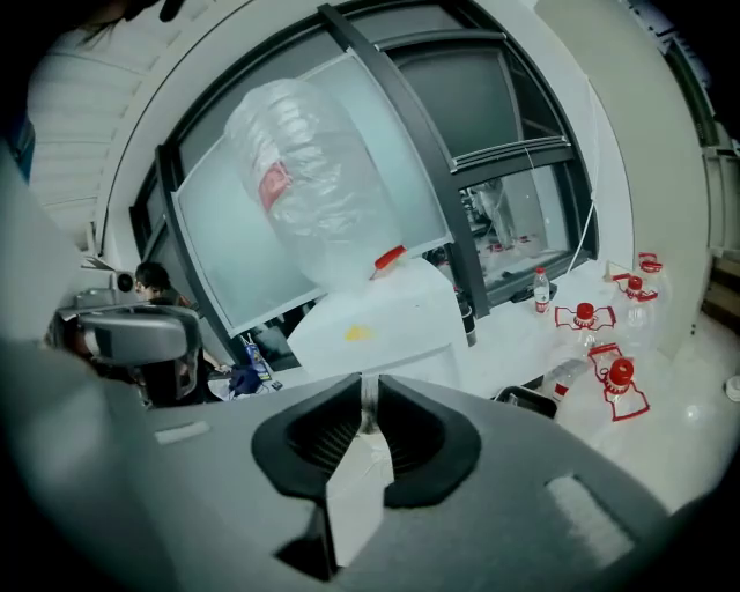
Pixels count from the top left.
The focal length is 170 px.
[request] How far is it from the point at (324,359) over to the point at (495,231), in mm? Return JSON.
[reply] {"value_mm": 1236}
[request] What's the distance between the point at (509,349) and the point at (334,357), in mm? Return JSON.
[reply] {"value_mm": 704}
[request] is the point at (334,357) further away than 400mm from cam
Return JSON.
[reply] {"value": false}
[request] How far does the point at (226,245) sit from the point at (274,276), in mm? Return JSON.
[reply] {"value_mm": 414}
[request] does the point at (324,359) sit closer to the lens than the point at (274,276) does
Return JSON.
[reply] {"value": true}
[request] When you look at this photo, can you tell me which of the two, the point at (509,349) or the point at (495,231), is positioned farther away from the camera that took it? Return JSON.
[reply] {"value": "point at (495,231)"}
